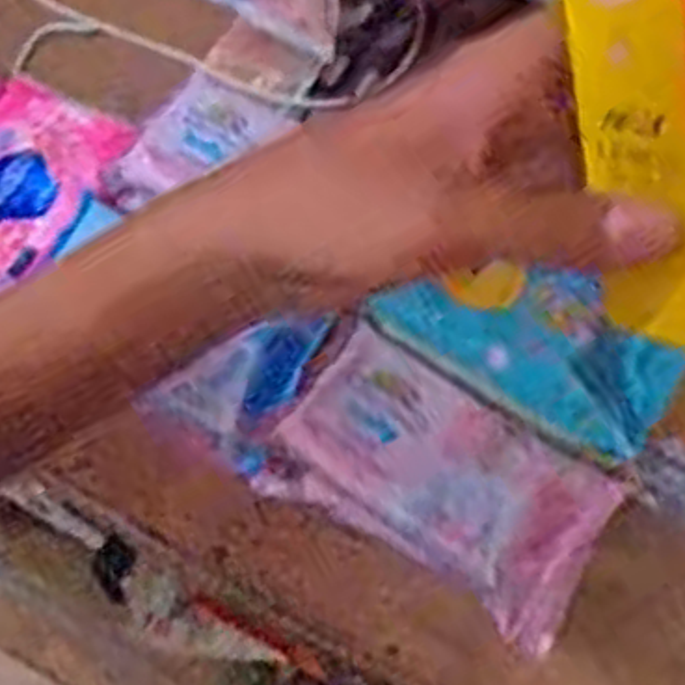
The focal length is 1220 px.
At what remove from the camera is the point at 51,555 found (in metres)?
1.569

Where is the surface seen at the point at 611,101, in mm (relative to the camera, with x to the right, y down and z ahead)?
(66, -60, 301)

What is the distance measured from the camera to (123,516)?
1192 millimetres

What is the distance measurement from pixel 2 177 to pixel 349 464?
308 mm

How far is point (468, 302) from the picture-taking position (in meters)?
0.720

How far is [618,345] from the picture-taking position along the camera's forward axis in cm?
70.6

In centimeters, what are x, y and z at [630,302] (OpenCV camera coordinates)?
(7.4, -1.1, 32.2)

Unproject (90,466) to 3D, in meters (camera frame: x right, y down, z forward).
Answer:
(-0.242, 0.118, 1.169)

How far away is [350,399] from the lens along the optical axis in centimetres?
72.1

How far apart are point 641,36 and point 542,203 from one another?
0.159ft

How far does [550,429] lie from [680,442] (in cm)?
15.8

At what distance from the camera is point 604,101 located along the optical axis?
30.3cm

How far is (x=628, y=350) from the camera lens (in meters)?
0.706

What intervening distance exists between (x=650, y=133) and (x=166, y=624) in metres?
0.997

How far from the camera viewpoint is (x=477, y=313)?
2.362 ft

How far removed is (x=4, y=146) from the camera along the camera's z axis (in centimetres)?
80.5

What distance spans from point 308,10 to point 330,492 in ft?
0.981

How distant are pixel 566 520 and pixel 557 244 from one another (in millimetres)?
407
